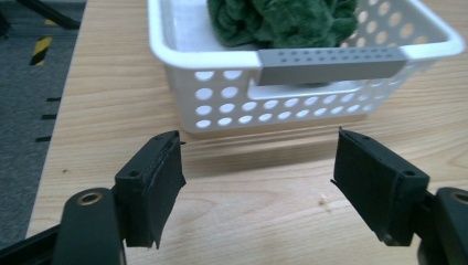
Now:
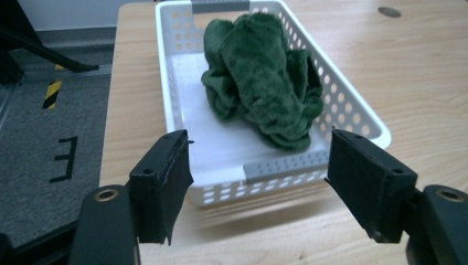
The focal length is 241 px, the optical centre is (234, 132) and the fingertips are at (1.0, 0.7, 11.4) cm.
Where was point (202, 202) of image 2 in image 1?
[194, 126]
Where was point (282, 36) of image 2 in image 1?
out of view
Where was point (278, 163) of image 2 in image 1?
[309, 54]
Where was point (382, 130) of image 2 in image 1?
[449, 36]
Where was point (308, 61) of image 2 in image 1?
out of view
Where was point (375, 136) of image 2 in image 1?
[438, 42]
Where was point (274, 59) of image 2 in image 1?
out of view
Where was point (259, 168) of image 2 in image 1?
[281, 56]
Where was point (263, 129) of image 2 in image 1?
[279, 42]
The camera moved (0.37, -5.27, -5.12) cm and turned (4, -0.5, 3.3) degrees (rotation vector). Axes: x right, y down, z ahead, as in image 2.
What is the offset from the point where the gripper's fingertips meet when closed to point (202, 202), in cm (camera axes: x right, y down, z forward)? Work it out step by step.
Same point in image 1: (194, 126)
Lens distortion: small
Without the rotation = (194, 126) rotated by (-4, 0.5, -3.3) degrees = (196, 145)
Parallax in y = 145 - 202 = -57 px
Pixels from centre = 145 - 132 = 13 px
Depth = (focal length · move down - pixels from centre · move ahead) / parallax = (241 · (-5.27) - 13 · (-5.12)) / (-57) = (-1270.07 - (-66.56)) / (-57) = -1203.51 / (-57) = 21.1 cm
Right of the camera = (x - centre x) · depth / focal length = (202 - 234) · 21.1 / 241 = -2.8 cm
Down from the camera = (y - centre y) · depth / focal length = (202 - 132) · 21.1 / 241 = 6.1 cm
Offset = (right, down, depth) - fingertips = (-2.8, 6.1, 21.1) - (1.0, 0.7, 11.4) = (-3.8, 5.4, 9.7) cm
Is that point where the fingertips would close? no
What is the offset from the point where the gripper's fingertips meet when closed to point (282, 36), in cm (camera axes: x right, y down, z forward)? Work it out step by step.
Same point in image 1: out of view, so can't triangulate
Estimated depth ≈ 23.9 cm
Right of the camera = (x - centre x) · depth / focal length = (282 - 234) · 23.9 / 241 = 4.8 cm
Down from the camera = (y - centre y) · depth / focal length = (36 - 132) · 23.9 / 241 = -9.5 cm
Offset = (right, down, depth) - fingertips = (4.8, -9.5, 23.9) - (1.0, 0.7, 11.4) = (3.8, -10.2, 12.5) cm
Is that point where the fingertips would close? no
